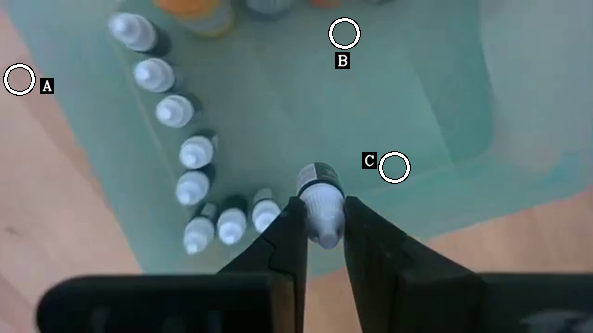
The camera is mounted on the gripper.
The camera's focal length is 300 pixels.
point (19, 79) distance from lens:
18.4 centimeters
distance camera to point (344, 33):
19.7 centimeters
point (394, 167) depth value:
22.4 centimeters
